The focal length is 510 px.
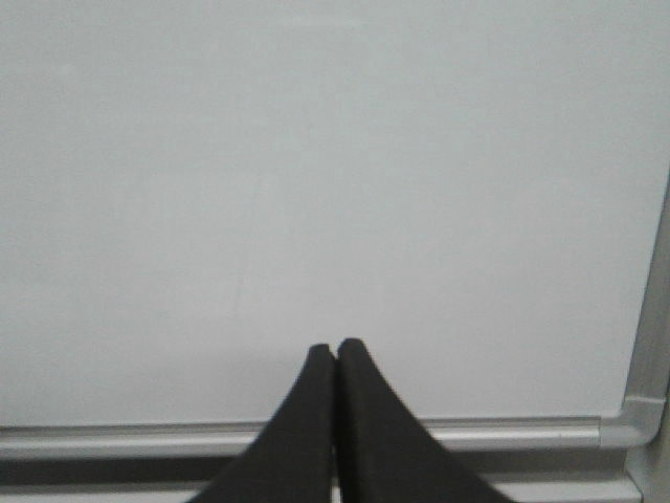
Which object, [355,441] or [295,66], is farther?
[295,66]

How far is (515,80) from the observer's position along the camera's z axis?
217 mm

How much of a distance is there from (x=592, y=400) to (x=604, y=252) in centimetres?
8.5

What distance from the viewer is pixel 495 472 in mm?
298

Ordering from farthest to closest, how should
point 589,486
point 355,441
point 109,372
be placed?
point 589,486
point 109,372
point 355,441

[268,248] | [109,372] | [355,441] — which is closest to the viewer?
[355,441]

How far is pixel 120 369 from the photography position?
26.1 centimetres

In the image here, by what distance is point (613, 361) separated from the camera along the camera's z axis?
0.266 m

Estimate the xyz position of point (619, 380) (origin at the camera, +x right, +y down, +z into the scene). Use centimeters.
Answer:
(14.6, 7.3, 27.0)

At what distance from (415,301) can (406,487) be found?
191mm

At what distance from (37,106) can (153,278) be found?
0.288ft

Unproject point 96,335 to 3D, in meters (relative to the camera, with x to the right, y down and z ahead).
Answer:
(-0.119, 0.047, 0.254)

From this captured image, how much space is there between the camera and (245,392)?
0.876ft

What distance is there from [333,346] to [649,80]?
0.184 m

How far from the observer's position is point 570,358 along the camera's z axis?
0.265m

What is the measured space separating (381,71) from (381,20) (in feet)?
0.064

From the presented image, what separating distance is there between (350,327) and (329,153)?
0.287 ft

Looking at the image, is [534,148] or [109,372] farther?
[109,372]

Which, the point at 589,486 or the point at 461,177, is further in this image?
the point at 589,486

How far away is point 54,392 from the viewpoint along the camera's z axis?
266mm

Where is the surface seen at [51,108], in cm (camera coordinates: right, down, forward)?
(-12.1, -5.6, 21.7)

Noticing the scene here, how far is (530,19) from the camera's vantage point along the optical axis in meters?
0.210

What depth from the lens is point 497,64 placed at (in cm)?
21.5
